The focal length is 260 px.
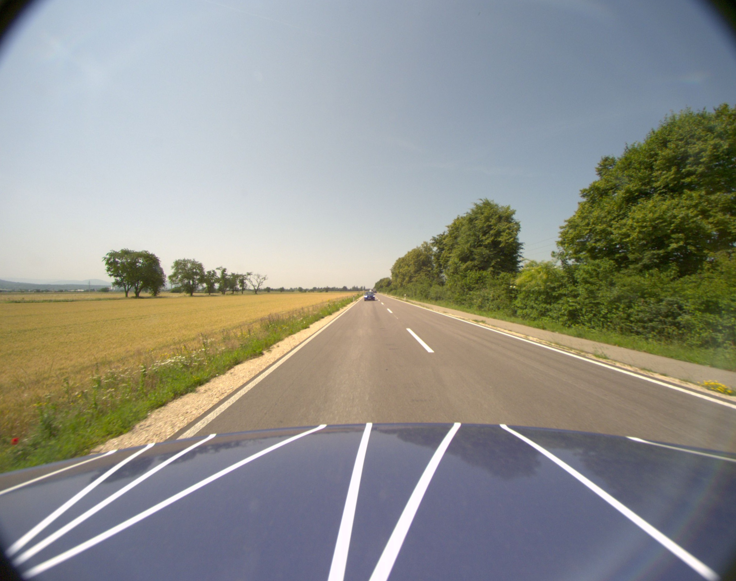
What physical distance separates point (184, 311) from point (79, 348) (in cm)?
1727

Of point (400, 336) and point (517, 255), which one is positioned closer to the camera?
point (400, 336)

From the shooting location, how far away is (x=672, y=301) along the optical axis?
26.9 feet

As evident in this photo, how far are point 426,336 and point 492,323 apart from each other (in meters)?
7.85

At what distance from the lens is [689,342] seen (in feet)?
24.5

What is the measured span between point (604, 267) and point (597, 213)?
4.65m

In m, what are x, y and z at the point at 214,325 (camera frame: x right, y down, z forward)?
(-10.07, 2.31, 17.14)

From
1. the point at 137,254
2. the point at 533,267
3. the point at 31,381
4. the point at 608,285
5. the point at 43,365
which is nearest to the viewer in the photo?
the point at 31,381

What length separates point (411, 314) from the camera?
18277 millimetres

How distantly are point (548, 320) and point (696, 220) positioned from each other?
667 centimetres

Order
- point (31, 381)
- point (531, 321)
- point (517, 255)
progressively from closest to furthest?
1. point (31, 381)
2. point (531, 321)
3. point (517, 255)

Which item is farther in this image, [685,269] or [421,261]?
[421,261]

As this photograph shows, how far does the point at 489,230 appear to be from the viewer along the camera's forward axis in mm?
29279

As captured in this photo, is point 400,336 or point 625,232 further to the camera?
point 625,232

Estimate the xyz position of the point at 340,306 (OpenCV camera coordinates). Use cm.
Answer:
(-285, 175, 2752)

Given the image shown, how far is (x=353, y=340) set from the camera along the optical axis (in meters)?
8.86

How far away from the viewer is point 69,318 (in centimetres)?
2239

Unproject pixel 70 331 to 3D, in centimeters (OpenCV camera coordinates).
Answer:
(-1718, 241, 1518)

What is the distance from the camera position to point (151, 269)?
257 feet

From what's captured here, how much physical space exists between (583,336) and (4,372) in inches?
797

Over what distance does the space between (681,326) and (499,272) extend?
21527mm

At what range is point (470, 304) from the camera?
24307 mm

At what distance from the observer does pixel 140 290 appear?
78.5 m
